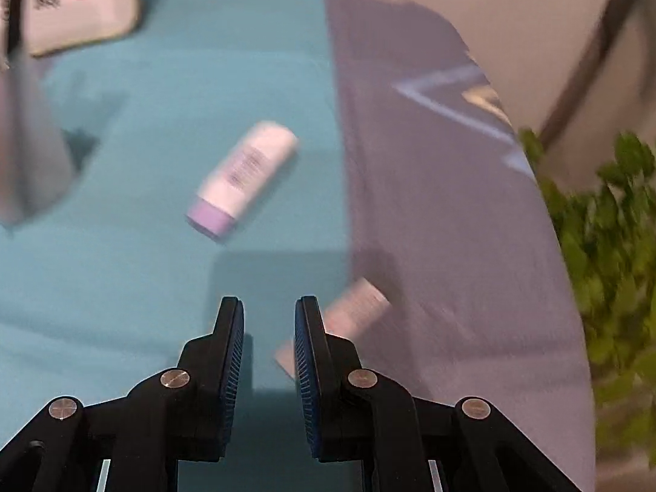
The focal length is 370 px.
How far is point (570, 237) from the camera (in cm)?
30.5
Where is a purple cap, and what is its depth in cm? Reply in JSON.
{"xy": [211, 217], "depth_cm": 18.4}
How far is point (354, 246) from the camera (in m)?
0.19
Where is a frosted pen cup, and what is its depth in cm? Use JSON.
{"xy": [3, 161], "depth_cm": 15.3}
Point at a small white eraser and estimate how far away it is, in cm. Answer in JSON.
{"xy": [349, 312], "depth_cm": 15.8}
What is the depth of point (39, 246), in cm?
17.9
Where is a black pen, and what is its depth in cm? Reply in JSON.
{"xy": [14, 16], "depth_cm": 12.3}
